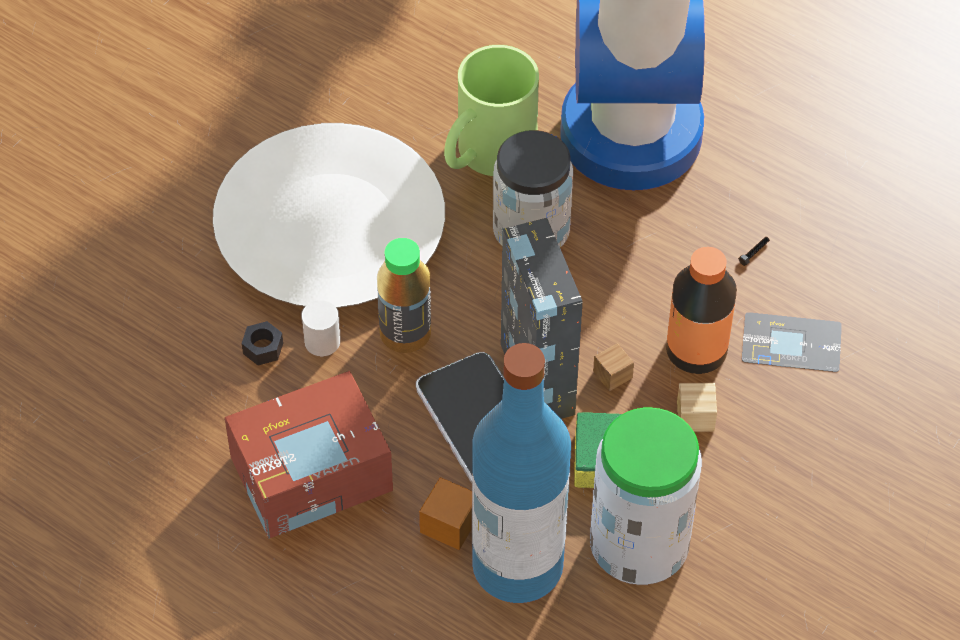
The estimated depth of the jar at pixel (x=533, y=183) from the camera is 2.10m.
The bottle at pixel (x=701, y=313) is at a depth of 2.04m.
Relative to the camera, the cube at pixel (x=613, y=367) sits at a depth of 2.09m.
